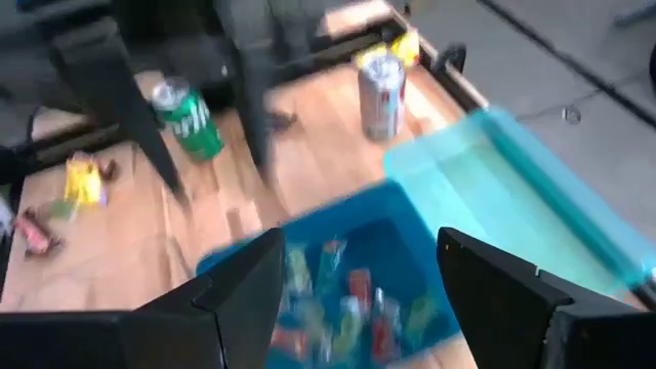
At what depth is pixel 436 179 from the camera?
18.81 inches

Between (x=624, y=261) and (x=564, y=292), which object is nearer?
(x=564, y=292)

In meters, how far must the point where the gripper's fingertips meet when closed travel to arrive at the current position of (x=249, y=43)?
0.14

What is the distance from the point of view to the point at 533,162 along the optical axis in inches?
17.07

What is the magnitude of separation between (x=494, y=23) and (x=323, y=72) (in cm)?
191.7

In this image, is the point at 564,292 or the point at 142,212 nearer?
the point at 564,292

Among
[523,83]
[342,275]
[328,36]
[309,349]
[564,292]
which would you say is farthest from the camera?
[523,83]

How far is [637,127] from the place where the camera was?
4.980 feet

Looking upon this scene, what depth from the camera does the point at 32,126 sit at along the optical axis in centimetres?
63.1

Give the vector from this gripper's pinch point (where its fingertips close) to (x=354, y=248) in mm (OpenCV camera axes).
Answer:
(15, 64, 323)

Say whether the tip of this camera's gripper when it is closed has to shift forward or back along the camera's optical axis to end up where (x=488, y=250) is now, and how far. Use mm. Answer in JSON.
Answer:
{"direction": "back", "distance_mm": 22}

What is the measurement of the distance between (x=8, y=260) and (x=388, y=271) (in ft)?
1.79

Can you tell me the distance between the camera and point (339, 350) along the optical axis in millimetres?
353

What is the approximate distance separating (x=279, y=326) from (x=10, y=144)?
59.0 centimetres

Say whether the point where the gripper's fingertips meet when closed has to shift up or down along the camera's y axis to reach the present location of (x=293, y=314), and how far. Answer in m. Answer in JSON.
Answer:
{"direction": "down", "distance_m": 0.132}

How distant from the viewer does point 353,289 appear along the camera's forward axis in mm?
396

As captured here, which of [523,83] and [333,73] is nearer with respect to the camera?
[333,73]

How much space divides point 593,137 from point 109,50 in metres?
1.88

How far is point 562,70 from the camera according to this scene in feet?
5.81

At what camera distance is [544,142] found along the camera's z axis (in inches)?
60.00

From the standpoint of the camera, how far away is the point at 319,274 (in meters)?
0.41

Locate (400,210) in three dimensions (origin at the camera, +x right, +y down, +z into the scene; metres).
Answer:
(0.083, 0.033, 0.418)

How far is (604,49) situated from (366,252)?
7.172 ft

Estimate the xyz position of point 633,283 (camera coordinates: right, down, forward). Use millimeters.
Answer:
(299, 99, 329)

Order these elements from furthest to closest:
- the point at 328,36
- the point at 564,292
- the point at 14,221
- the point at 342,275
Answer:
the point at 328,36, the point at 14,221, the point at 342,275, the point at 564,292

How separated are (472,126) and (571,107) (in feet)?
5.07

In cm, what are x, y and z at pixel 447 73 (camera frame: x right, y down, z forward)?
(19.7, -19.4, 57.9)
